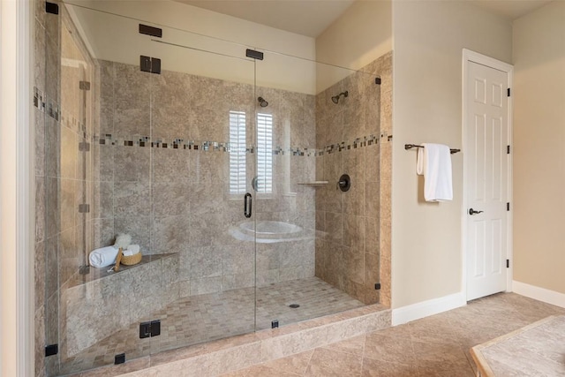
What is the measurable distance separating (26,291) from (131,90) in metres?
1.68

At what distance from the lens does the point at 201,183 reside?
2688 mm

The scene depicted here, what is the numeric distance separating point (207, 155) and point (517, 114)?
3.32 meters

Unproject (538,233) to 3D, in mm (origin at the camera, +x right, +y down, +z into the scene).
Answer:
(2601, 458, 2771)

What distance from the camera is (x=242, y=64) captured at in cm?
244

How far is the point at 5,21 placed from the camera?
1172mm

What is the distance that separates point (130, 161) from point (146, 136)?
0.27 m

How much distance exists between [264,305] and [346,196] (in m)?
1.29

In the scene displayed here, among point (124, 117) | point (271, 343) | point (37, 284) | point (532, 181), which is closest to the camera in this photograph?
point (37, 284)

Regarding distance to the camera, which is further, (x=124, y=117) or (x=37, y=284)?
(x=124, y=117)

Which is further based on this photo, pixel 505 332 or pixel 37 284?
pixel 505 332

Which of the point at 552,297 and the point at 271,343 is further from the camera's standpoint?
the point at 552,297

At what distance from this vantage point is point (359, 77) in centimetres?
257

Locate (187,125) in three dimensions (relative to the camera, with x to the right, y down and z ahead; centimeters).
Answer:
(-92, -61, 265)

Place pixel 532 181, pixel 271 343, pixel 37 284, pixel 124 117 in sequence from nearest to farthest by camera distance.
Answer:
pixel 37 284 < pixel 271 343 < pixel 124 117 < pixel 532 181

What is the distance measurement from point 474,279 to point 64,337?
11.2 ft

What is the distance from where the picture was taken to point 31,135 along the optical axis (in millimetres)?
1318

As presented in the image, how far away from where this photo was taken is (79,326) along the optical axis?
5.71 ft

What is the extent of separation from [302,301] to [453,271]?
1458 mm

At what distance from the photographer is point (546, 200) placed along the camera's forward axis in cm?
268

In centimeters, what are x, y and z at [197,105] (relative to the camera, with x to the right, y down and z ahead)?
(-83, -81, 266)

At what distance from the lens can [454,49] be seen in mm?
2588

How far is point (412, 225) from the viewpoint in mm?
2379
